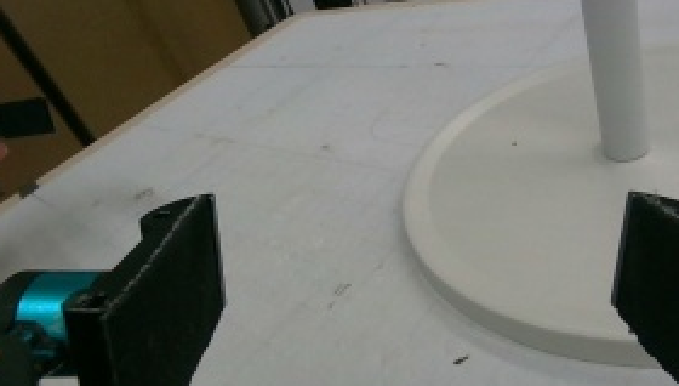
<question>Range to the pole at (612, 32) in metres?</question>
<answer>Estimated at 0.193 m.</answer>
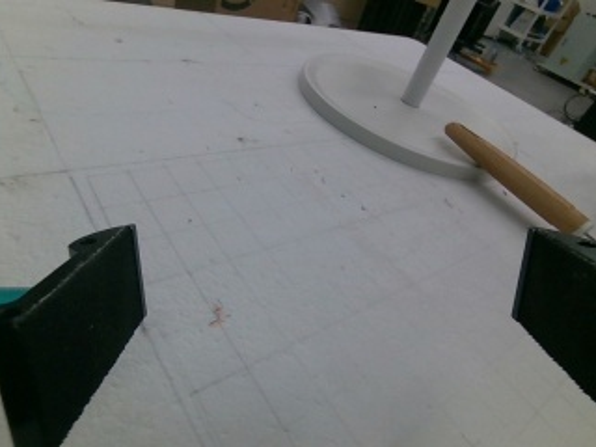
<question>Range to point (17, 325) in metres?</question>
<answer>Estimated at 0.049 m.</answer>
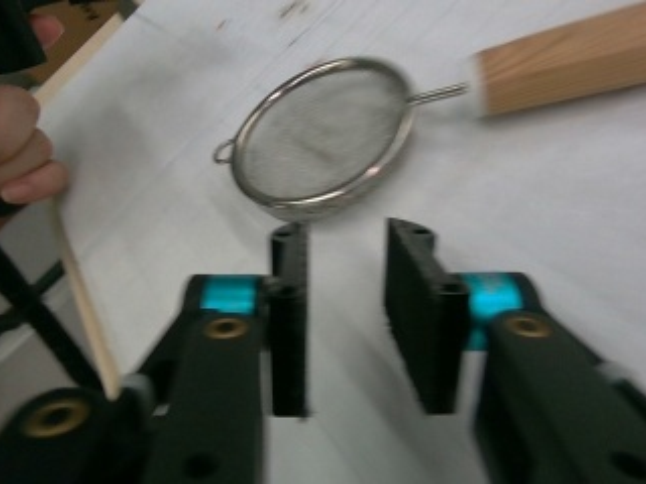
<question>Range to the strainer at (326, 130) in metres?</question>
<answer>Estimated at 0.171 m.</answer>
